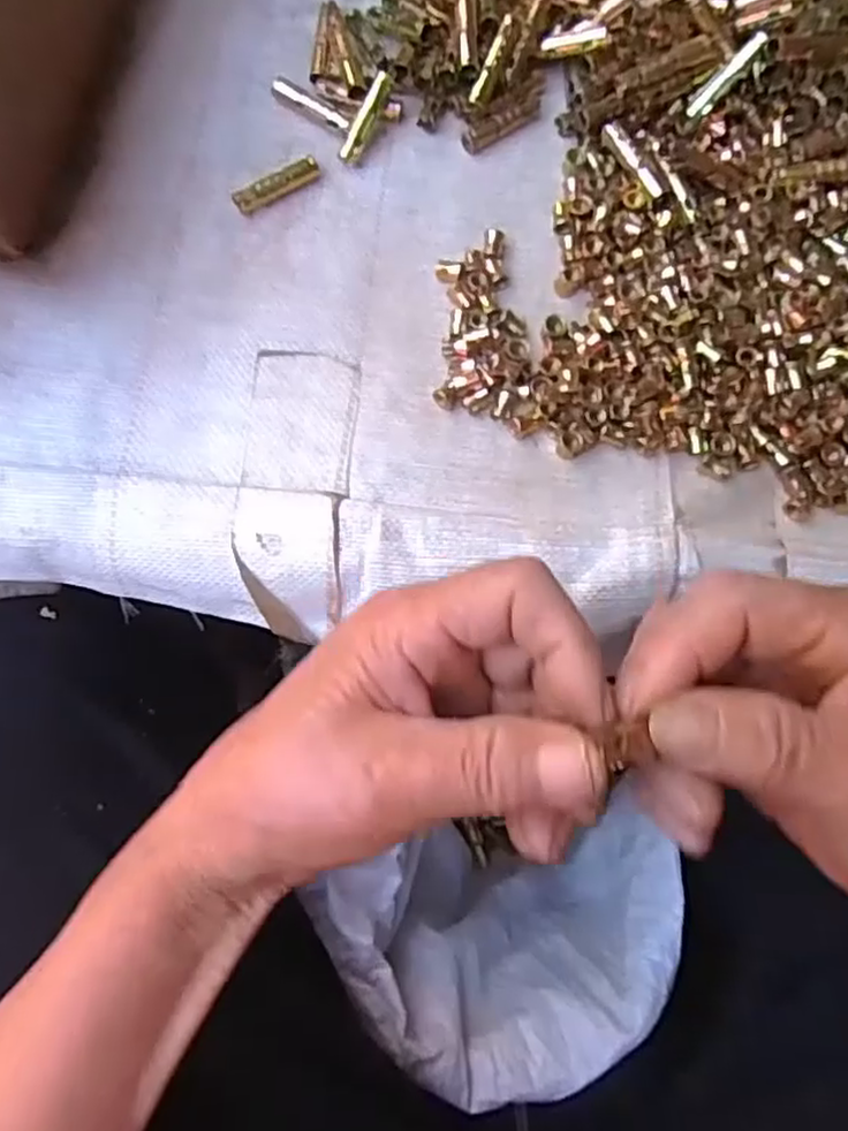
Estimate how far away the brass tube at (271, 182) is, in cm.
33.9
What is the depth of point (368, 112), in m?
0.338
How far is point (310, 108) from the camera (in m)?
0.344
